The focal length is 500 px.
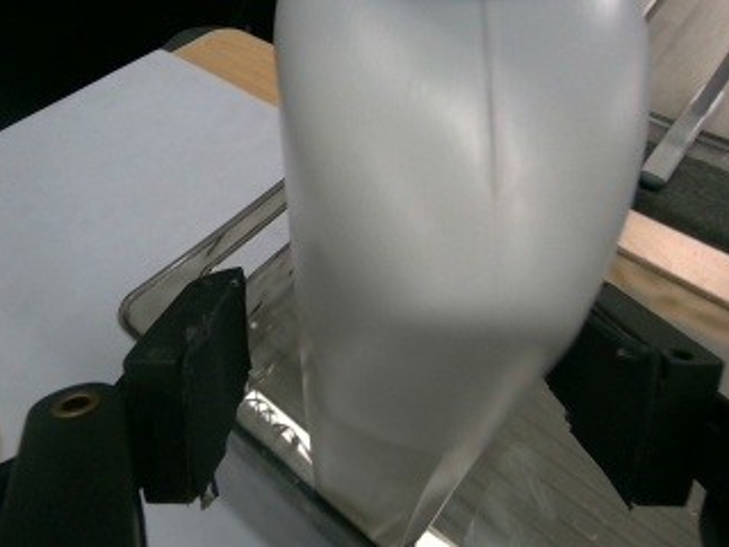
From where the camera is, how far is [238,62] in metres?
0.45

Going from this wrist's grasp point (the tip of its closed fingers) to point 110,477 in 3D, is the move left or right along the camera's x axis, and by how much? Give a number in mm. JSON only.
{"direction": "left", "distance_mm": 34}

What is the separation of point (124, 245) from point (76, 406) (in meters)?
0.26

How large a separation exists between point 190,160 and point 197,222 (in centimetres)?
6.0

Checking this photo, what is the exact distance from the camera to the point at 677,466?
73 millimetres

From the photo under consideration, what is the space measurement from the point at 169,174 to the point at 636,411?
0.33 metres

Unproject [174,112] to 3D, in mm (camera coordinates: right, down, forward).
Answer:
(-146, -124, 375)

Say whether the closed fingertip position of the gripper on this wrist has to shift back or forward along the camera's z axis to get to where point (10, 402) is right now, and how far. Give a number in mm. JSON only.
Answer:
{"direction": "forward", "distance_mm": 124}

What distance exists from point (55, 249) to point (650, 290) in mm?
319

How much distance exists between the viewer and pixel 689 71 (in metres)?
1.55

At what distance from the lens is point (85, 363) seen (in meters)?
0.25

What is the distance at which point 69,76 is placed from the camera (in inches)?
47.02

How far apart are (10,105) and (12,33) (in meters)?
0.16

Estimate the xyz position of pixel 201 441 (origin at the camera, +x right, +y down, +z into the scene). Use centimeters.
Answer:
(-2.5, 2.5, 7.4)

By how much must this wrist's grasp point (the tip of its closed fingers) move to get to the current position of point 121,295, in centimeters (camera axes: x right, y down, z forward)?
(-14.3, 0.6, 16.4)

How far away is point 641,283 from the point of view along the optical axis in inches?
8.26

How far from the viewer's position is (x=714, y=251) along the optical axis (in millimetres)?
332

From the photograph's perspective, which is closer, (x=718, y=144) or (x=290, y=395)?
(x=290, y=395)

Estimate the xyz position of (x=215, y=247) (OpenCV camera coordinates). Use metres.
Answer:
(-0.063, -0.011, 0.207)

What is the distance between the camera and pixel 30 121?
0.36 metres

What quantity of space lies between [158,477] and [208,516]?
163 millimetres

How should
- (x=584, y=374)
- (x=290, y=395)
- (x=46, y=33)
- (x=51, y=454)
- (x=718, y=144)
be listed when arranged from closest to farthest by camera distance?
(x=51, y=454)
(x=584, y=374)
(x=290, y=395)
(x=46, y=33)
(x=718, y=144)

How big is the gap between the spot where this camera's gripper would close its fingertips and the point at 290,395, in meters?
0.14

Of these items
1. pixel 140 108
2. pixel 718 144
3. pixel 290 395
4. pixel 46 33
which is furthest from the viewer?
pixel 718 144

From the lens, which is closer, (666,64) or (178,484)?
(178,484)

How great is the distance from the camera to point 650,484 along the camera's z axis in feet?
0.24
